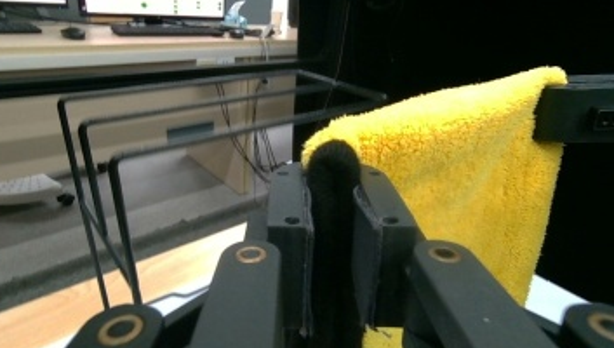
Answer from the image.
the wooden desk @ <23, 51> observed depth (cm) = 104.3
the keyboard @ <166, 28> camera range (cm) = 151.1
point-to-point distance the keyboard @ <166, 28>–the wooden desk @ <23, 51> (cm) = 57.9
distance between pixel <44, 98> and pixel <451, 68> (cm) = 133.4
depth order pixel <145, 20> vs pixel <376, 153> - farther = pixel <145, 20>
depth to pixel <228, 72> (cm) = 117.0
